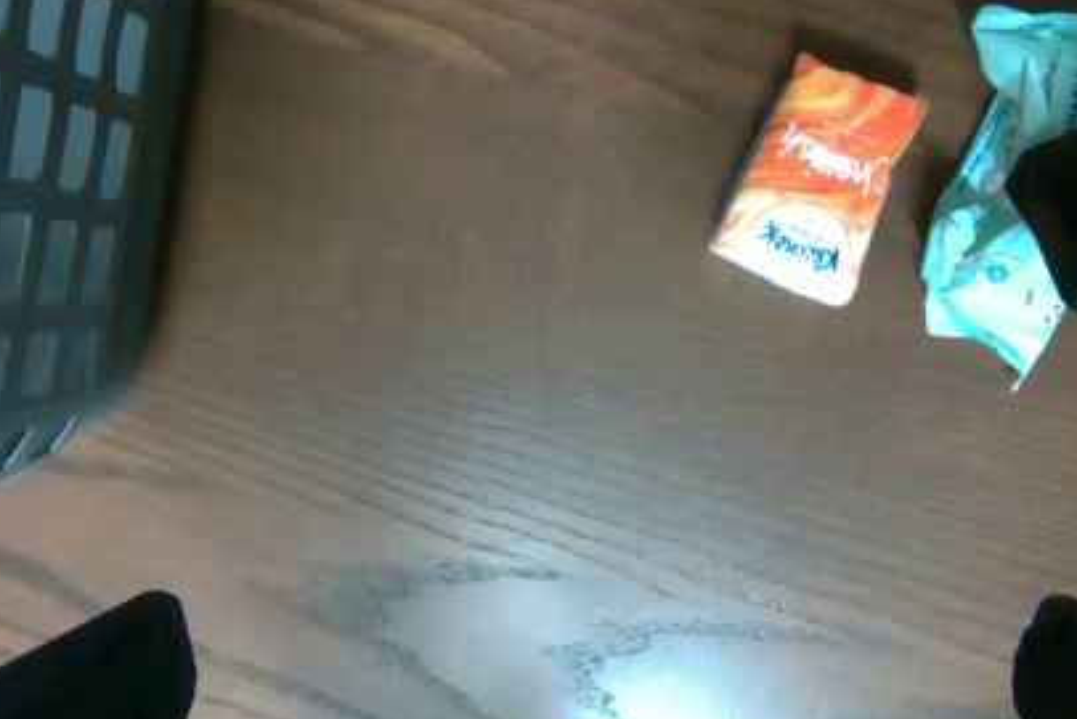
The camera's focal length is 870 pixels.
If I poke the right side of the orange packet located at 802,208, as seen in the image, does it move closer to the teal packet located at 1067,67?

no

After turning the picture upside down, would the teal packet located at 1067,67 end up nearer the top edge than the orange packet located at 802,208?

no

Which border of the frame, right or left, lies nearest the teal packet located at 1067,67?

right

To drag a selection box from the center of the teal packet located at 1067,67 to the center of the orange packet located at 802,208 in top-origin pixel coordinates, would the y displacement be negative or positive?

positive

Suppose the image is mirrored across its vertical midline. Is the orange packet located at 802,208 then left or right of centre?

left

